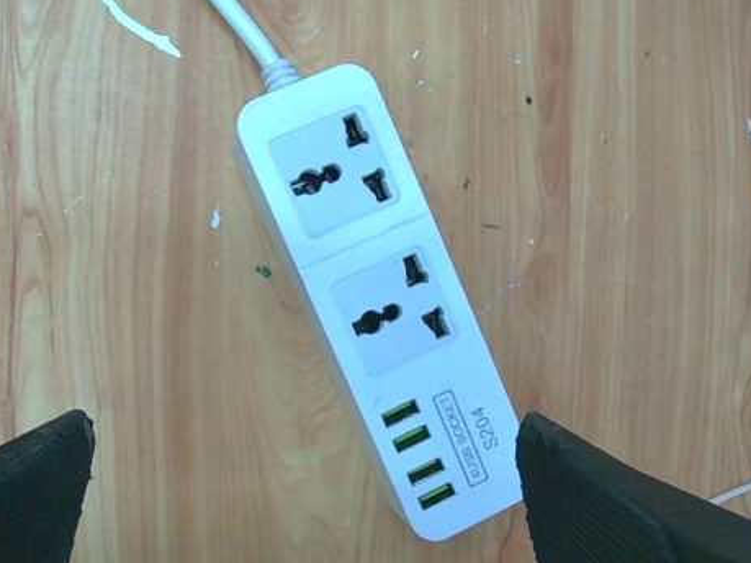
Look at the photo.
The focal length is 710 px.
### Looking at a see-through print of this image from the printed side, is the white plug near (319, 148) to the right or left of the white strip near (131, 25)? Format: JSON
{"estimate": "right"}

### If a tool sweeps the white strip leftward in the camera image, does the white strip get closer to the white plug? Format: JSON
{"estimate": "no"}

